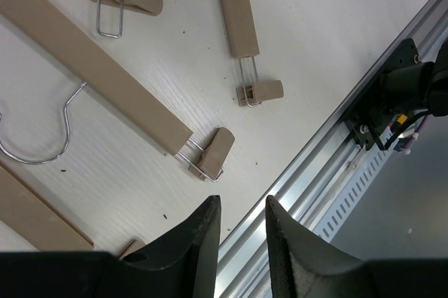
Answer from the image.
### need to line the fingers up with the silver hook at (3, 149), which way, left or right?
left

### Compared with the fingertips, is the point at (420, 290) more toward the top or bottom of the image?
bottom

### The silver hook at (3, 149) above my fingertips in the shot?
yes

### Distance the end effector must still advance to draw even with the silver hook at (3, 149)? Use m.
about 0.059 metres

